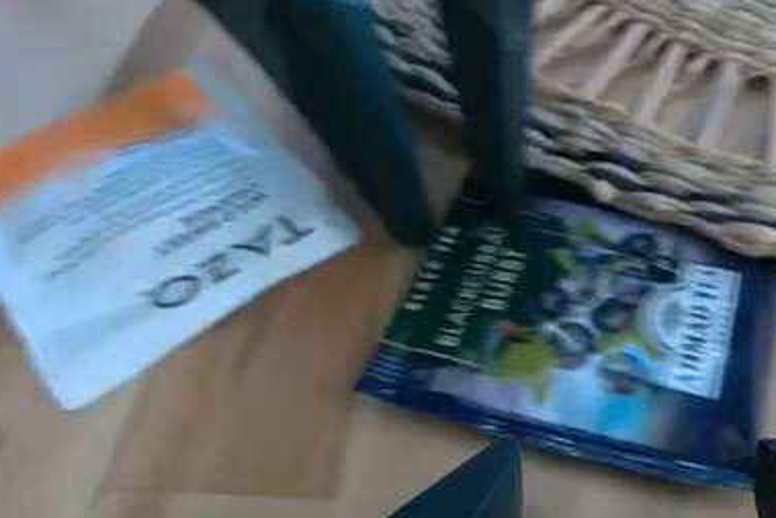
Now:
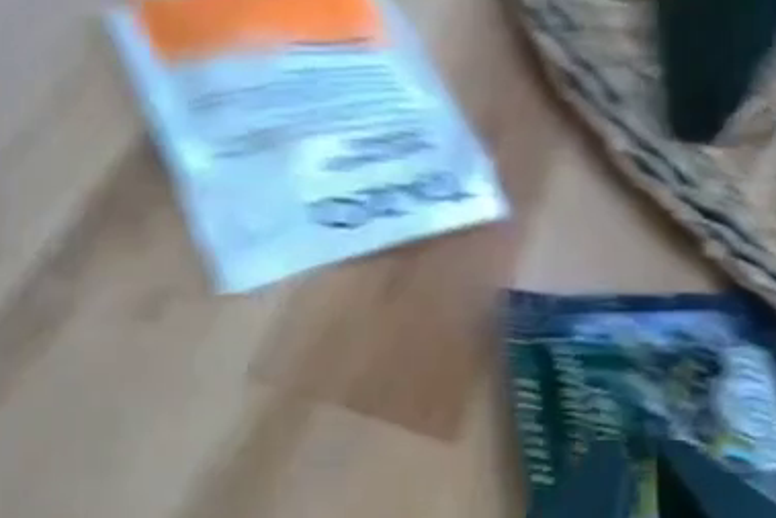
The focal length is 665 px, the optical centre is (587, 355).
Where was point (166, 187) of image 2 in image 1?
[3, 325]
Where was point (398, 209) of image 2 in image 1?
[238, 269]
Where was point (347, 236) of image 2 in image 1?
[186, 313]
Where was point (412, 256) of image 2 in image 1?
[264, 312]
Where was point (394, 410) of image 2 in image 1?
[260, 480]
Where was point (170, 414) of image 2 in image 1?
out of view
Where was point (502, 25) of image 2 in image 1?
hidden
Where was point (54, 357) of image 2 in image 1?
out of view
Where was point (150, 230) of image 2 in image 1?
out of view
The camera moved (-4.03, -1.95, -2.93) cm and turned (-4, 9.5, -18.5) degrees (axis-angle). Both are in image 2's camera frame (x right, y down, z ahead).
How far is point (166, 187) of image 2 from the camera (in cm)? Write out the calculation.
Match in image 1: (3, 325)
Lens distortion: too large to triangulate
Depth ≈ 14.0 cm
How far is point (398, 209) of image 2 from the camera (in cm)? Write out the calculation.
Match in image 1: (238, 269)
Lens distortion: small
Without the rotation = (238, 269) rotated by (4, -9.5, 18.5) degrees = (138, 71)
Shift in x = 138 - 398 = -260 px
Pixels from centre = 138 - 587 = -449 px
Depth = (focal length · move right - pixels from centre · move ahead) / shift = (665 · (-4.03) - (-449) · (-2.93)) / (-260) = (-2679.95 - 1315.57) / (-260) = -3995.52 / (-260) = 15.4 cm
